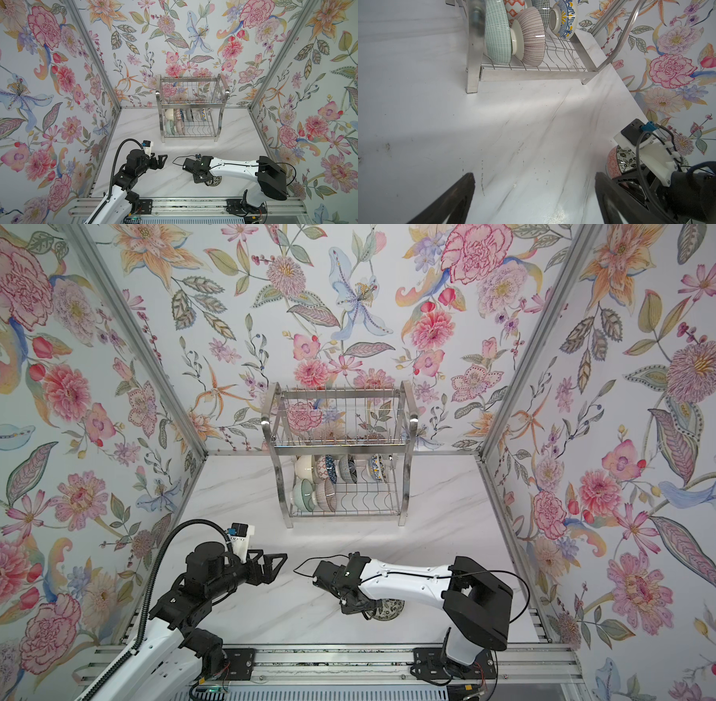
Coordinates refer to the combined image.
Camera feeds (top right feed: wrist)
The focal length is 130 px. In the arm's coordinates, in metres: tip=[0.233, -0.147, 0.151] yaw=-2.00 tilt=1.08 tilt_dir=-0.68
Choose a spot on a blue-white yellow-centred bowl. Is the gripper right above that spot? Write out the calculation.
Blue-white yellow-centred bowl: at (564, 19)
Where the gripper would land: (496, 188)
Offset right in the picture ~ 0.120 m
Offset up in the picture ~ 0.413 m
Picture right, in the arm's axes = (cos(yaw), sin(yaw)) = (cos(-2.00), sin(-2.00)) = (-0.416, -0.909)
Picture up, in the arm's axes = (-sin(yaw), cos(yaw)) = (0.909, -0.416)
Move = offset right * picture right + offset up * picture up = 0.120 * (-0.416, -0.909) + 0.413 * (0.909, -0.416) = (0.325, -0.281) m
Goal = tip + move = (0.233, -0.147) + (0.325, -0.281) = (0.558, -0.428) m
Distance to move = sqrt(0.325**2 + (-0.281)**2) = 0.430 m
Lined up (within 0.02 m)? 0.430 >= 0.02, so no
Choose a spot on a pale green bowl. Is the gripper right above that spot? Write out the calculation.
Pale green bowl: at (496, 33)
Where the gripper would land: (496, 188)
Offset right in the picture ~ -0.053 m
Offset up in the picture ~ 0.201 m
Picture right, in the arm's axes = (cos(yaw), sin(yaw)) = (cos(-2.00), sin(-2.00)) = (-0.416, -0.909)
Picture up, in the arm's axes = (-sin(yaw), cos(yaw)) = (0.909, -0.416)
Move = offset right * picture right + offset up * picture up = -0.053 * (-0.416, -0.909) + 0.201 * (0.909, -0.416) = (0.205, -0.035) m
Goal = tip + move = (0.233, -0.147) + (0.205, -0.035) = (0.438, -0.182) m
Distance to move = sqrt(0.205**2 + (-0.035)**2) = 0.208 m
Lined up (within 0.02 m)? 0.208 >= 0.02, so no
